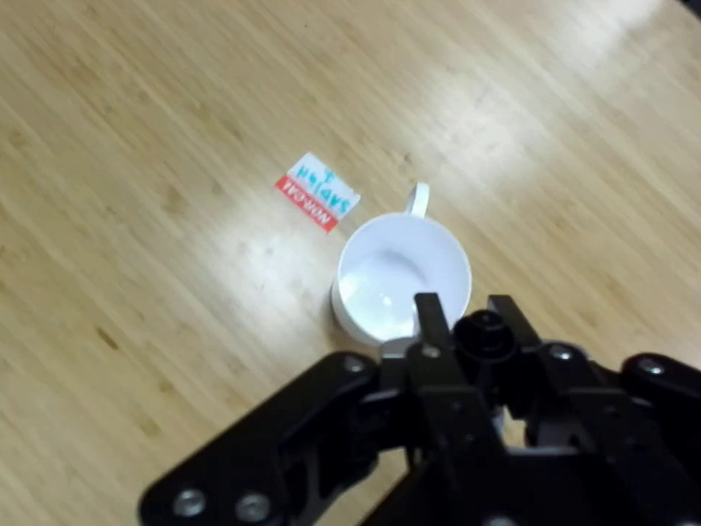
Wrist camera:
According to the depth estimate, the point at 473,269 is 37.2 centimeters from the camera.
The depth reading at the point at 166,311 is 34.4 centimeters.
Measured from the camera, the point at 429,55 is 40.4 centimeters away.
